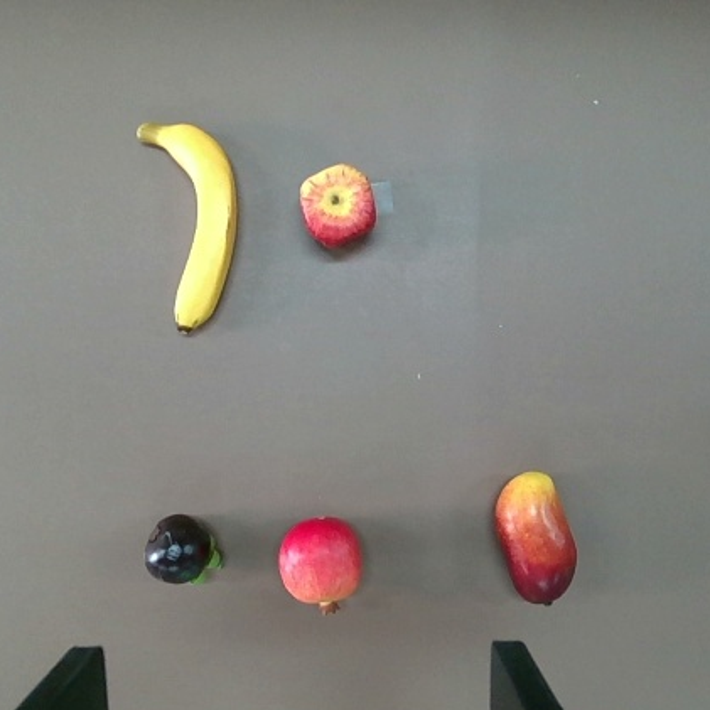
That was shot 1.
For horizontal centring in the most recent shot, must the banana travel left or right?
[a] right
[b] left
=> a
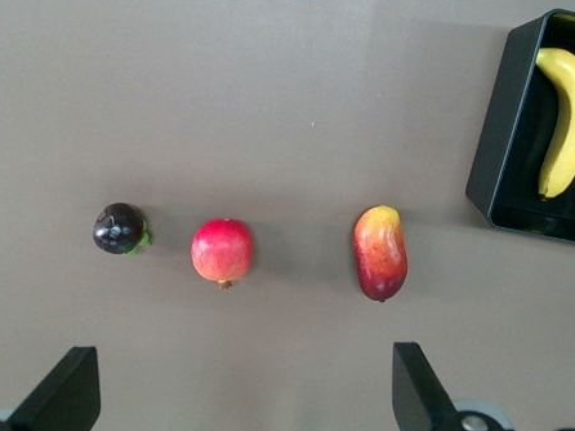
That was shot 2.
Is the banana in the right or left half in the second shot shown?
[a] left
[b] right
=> b
